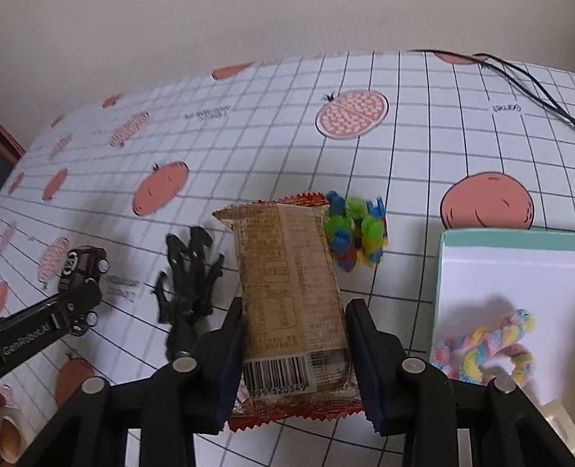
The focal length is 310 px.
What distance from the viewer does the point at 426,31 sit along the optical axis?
0.311m

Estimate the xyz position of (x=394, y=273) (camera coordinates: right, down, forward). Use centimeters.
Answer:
(6.4, 2.4, 17.9)

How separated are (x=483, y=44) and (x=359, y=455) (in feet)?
1.458

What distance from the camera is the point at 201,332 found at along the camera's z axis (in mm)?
200

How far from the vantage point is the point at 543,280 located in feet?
0.452

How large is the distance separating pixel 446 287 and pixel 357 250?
57mm

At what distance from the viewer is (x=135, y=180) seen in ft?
1.043

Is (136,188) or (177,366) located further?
(136,188)

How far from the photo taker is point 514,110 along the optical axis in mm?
205

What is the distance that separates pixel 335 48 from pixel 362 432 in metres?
0.441

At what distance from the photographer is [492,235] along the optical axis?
141 mm

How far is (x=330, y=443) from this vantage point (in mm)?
141

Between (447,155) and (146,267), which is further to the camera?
(146,267)

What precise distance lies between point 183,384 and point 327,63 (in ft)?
1.124

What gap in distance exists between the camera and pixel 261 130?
0.287m

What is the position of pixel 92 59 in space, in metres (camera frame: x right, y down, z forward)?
(-0.435, -0.380, 0.517)

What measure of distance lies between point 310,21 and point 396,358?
42.6cm

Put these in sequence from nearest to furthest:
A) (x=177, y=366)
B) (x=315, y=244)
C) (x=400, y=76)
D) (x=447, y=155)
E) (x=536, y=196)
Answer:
(x=177, y=366), (x=315, y=244), (x=536, y=196), (x=447, y=155), (x=400, y=76)

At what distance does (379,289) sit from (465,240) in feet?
0.190

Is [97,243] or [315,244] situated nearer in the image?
[315,244]

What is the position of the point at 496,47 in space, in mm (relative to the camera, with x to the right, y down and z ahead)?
(268, -237, 282)

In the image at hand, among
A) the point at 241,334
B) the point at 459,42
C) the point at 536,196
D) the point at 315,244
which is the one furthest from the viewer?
the point at 459,42

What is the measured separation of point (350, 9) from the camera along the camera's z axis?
1.056ft
